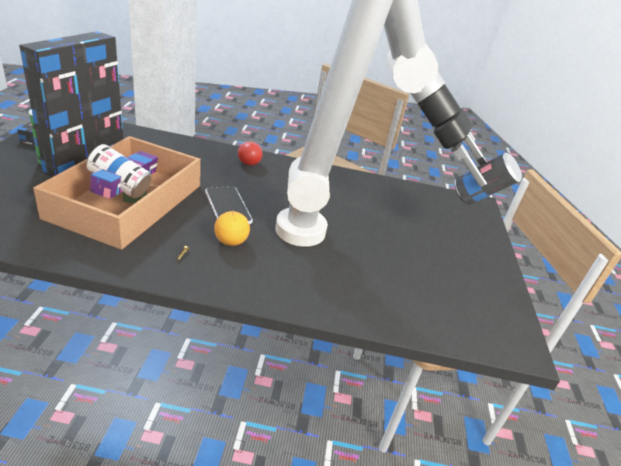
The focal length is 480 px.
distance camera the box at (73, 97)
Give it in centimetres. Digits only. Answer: 107.0
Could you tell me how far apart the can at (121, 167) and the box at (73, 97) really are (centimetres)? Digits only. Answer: 21.7
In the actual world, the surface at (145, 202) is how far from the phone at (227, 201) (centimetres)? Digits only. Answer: 21.1
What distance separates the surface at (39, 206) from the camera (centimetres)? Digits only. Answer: 98.3
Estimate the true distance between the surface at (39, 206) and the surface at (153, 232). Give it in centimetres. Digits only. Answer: 22.8
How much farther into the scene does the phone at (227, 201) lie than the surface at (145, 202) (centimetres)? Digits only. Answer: 15.8
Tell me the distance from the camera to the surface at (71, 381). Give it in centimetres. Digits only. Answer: 161.4
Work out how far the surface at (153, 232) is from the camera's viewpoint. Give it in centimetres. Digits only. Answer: 102.2
